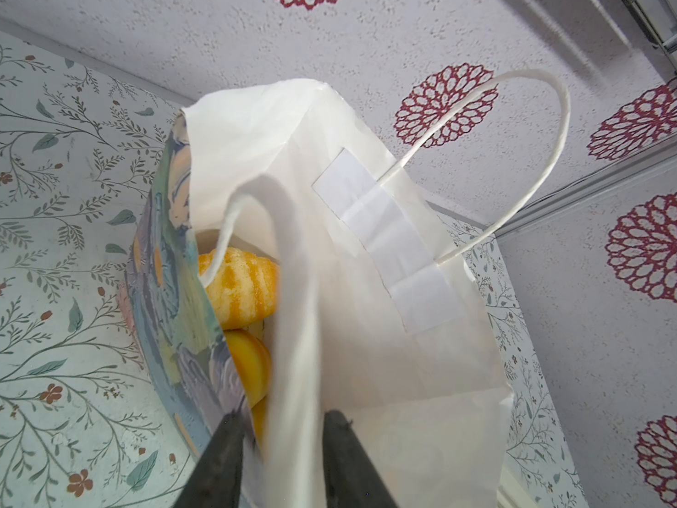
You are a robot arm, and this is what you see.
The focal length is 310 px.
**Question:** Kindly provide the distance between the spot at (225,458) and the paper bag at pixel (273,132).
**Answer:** Approximately 0.177 m

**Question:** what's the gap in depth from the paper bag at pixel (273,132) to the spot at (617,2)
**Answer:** Approximately 0.285 m

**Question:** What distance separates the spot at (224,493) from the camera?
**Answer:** Approximately 0.062 m

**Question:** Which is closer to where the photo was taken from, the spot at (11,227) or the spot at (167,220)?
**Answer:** The spot at (167,220)

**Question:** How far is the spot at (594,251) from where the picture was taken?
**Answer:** Approximately 0.828 m

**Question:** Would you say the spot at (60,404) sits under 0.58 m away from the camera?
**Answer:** Yes

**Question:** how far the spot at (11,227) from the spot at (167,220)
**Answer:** Approximately 0.298 m

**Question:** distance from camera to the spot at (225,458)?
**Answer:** Approximately 0.069 m

